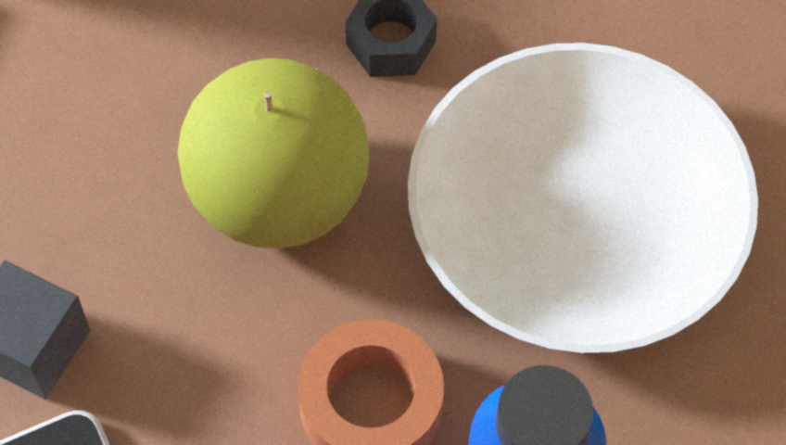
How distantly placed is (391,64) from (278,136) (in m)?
0.094

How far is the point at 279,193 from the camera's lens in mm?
644

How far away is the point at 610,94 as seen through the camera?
71.0cm

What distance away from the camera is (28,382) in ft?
2.151

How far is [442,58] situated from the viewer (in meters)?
0.734

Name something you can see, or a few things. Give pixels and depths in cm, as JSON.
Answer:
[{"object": "bowl", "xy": [582, 197], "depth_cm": 70.0}, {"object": "cube", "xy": [37, 329], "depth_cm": 64.4}]

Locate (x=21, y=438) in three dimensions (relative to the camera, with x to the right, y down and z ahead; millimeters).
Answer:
(-134, 78, 650)

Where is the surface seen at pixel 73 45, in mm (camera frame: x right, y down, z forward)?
(-131, -72, 735)

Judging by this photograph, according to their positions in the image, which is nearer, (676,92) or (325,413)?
(325,413)

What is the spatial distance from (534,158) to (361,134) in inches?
3.18

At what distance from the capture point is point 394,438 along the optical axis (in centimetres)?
63.9

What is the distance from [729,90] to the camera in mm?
728

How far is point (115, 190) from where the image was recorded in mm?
705

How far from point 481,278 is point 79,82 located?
18.5 cm

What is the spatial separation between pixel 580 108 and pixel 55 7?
0.725ft

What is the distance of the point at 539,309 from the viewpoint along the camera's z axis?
0.676 m

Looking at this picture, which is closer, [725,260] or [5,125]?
[725,260]
